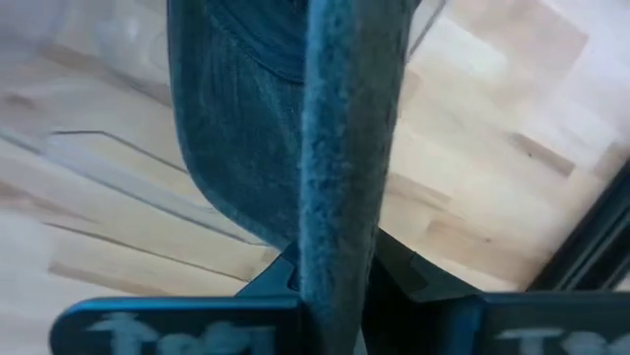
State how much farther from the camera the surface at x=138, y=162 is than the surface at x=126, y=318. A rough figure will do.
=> 20 centimeters
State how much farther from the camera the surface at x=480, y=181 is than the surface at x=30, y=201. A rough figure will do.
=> 5 centimeters
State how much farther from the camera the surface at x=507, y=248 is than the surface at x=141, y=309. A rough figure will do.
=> 28 centimeters
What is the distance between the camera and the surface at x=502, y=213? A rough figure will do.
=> 30 centimeters
